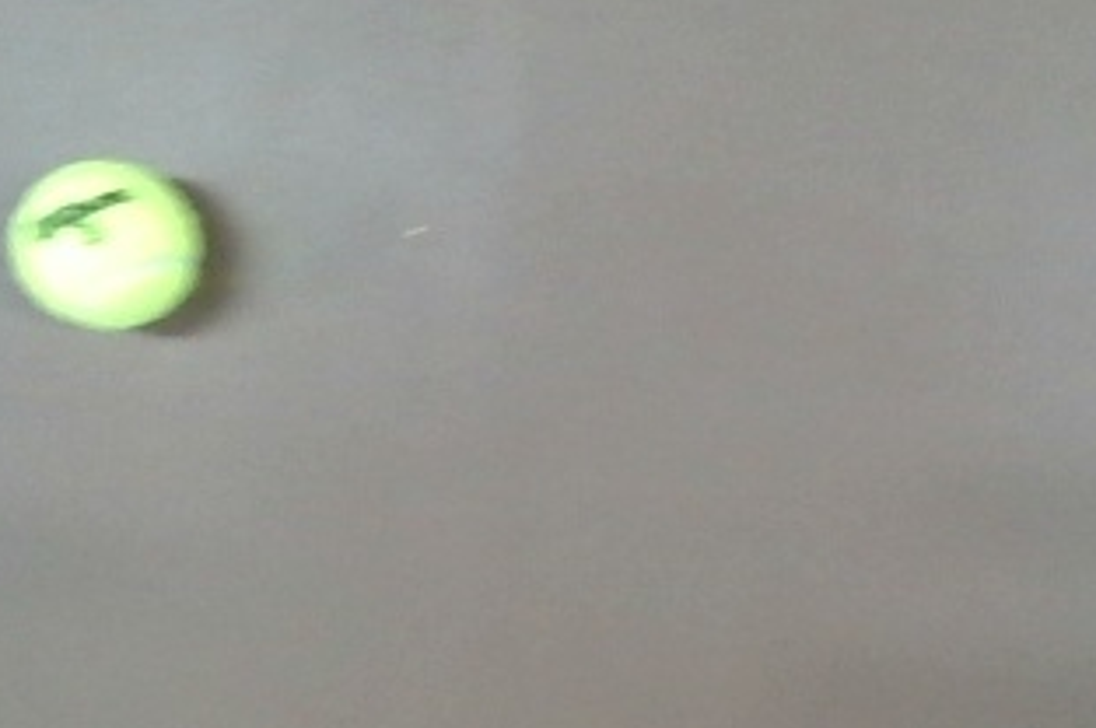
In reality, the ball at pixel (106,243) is 7.5 centimetres wide.
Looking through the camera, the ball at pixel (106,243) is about 53.0 centimetres away.
